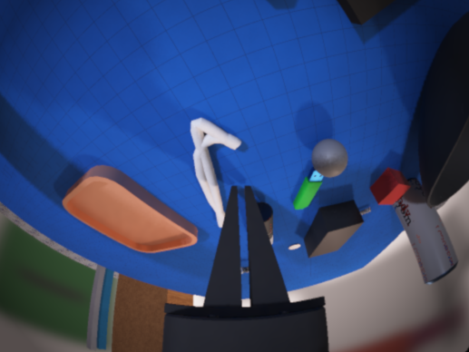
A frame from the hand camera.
Q1. How far is it, along the gripper's heading, from the fingertips to the spot at pixel (x=310, y=36)? (Unit: metres)
A1. 0.005

Q2. Is the block at (x=389, y=187) less than 0.1 meters from the gripper's fingertips? Reply YES or NO.
A2. NO

Q3. does the tool need to go right to center on the plug at (x=307, y=190)
Reply YES or NO.
A3. YES

Q4. Compute the distance along the gripper's forward axis from the finger tips to the spot at pixel (x=415, y=164). (Unit: metres)
A4. 0.014

Q5. Please say whether the block at (x=332, y=228) lies to the right of the robot's hand. Reply YES or NO.
A5. YES

Q6. distance camera the can at (x=418, y=230)
(Unit: metres)
A6. 0.123

